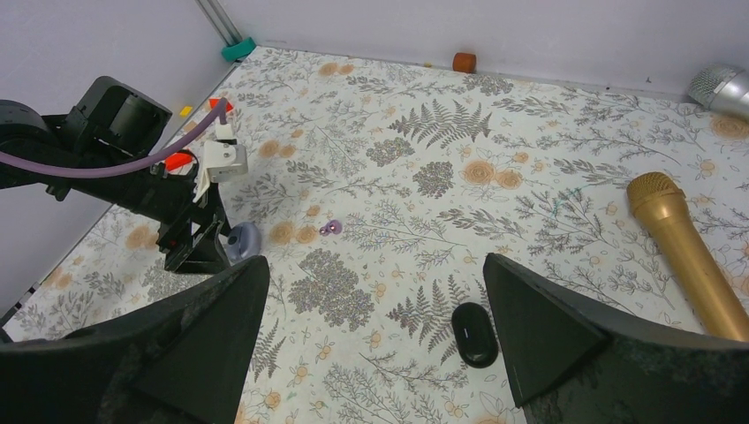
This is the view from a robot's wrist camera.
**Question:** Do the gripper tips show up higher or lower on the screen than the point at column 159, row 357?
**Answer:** higher

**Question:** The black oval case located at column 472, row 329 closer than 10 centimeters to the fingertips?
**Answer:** nope

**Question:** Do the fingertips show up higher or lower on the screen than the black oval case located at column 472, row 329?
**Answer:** higher

